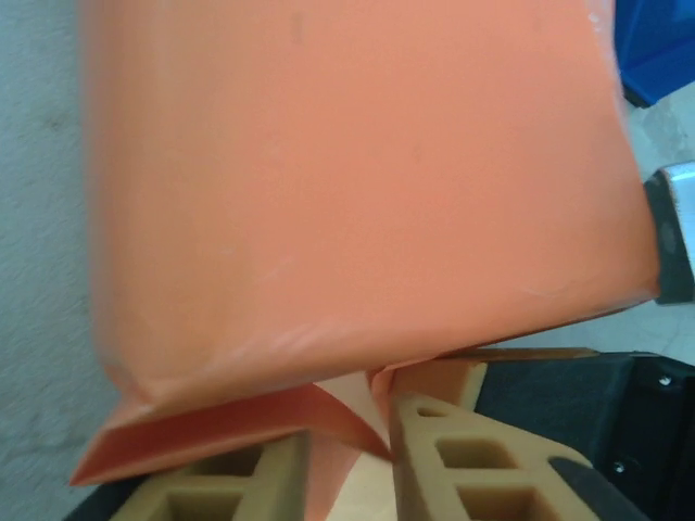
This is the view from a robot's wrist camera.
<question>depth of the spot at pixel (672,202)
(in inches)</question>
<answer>Close to 5 in.</answer>
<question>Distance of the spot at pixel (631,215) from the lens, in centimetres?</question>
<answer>About 12 cm from the camera.</answer>
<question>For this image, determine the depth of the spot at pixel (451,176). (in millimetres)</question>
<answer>Estimated at 80 mm.</answer>
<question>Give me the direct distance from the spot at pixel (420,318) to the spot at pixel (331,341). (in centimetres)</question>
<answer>Best guess: 2 cm.</answer>
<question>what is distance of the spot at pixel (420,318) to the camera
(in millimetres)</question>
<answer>I'd estimate 71 mm.</answer>
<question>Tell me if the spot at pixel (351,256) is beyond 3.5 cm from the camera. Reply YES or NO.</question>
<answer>YES</answer>
